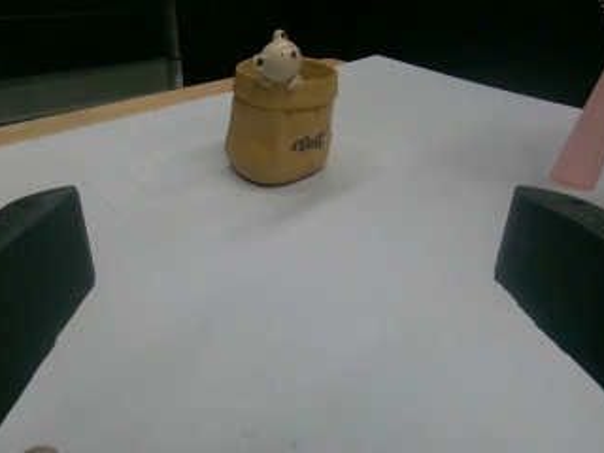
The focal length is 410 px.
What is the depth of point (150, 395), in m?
0.17
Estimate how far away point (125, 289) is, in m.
0.22
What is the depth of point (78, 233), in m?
0.08
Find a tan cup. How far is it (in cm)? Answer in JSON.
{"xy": [280, 117], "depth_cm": 28.2}
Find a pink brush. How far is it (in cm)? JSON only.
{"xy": [580, 165], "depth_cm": 28.8}
